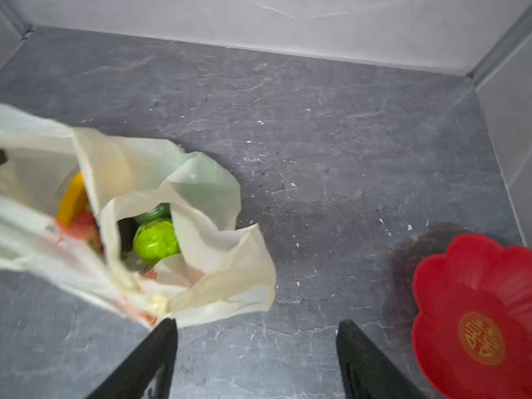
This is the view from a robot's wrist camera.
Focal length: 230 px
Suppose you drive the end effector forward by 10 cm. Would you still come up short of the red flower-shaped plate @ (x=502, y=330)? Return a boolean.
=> True
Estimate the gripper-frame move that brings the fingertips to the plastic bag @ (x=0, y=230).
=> Left 26.2 cm, down 4.2 cm and forward 13.5 cm
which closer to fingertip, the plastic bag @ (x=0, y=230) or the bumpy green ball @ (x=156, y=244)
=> The bumpy green ball
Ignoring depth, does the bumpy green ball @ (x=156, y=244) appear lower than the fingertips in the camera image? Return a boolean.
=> False
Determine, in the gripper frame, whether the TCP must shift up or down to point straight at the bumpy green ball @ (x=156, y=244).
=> Down
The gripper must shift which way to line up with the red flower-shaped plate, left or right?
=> Right
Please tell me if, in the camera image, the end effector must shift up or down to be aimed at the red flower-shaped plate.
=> Down
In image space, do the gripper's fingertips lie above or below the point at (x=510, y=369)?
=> Above
